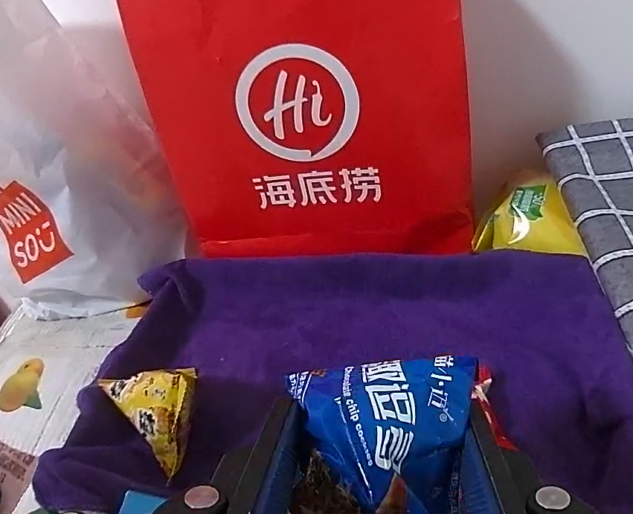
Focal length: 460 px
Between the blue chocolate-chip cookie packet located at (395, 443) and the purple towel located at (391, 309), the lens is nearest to the blue chocolate-chip cookie packet.
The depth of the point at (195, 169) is 34 centimetres.
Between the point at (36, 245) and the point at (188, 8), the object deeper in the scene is the point at (36, 245).
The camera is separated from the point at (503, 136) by 38 centimetres.
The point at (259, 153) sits 32 centimetres from the camera.
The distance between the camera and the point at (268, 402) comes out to 29 centimetres.
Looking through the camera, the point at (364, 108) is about 28 centimetres away.
